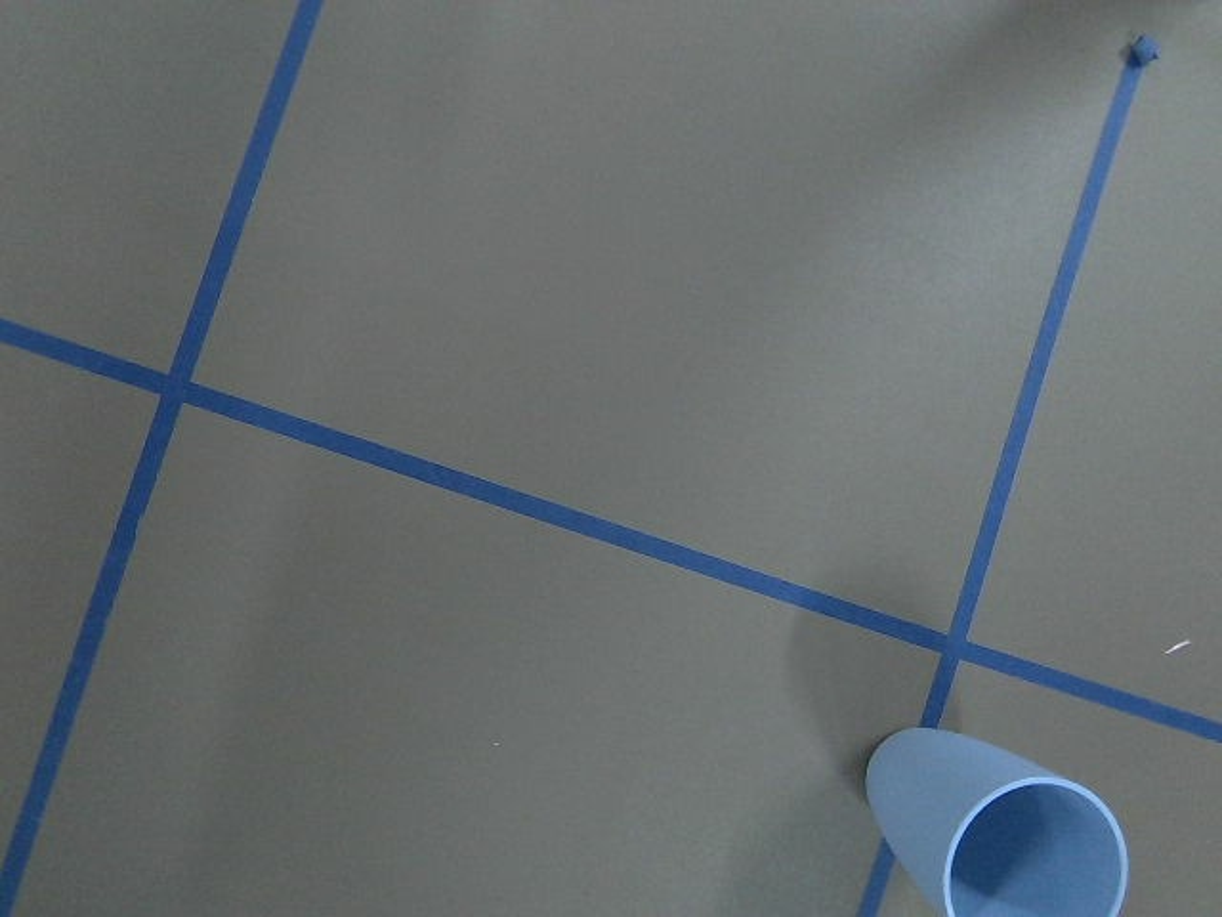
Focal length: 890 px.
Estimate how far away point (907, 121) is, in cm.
44.9
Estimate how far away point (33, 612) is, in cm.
40.6
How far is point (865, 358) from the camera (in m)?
0.45
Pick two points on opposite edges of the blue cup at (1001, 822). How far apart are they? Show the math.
Actual span ≈ 10.0 cm
Edge pixels: (879, 822), (1116, 822)
Span in pixels = 1116 - 879 = 237 px
